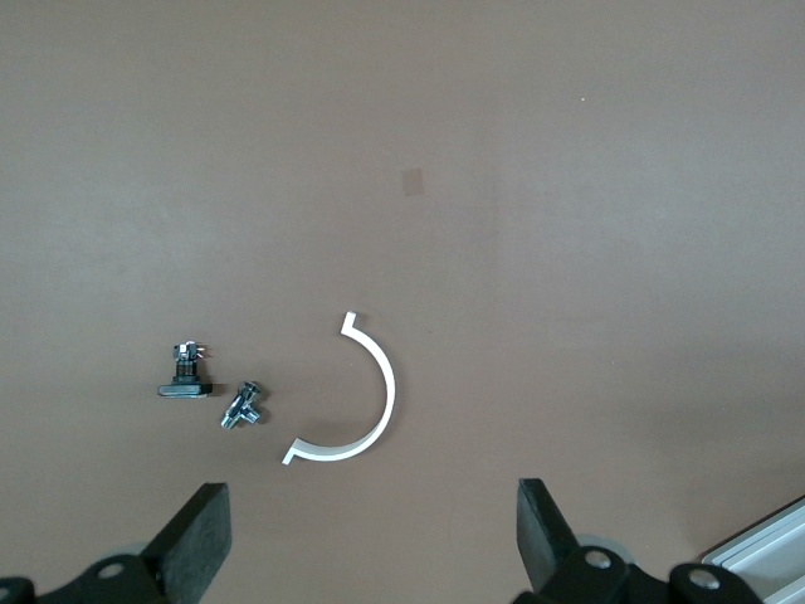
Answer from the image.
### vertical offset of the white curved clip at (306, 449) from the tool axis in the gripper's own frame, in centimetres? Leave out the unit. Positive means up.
-14.3

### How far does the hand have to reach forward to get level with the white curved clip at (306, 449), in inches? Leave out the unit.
15.9

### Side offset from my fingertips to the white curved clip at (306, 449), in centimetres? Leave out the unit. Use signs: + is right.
-11.0

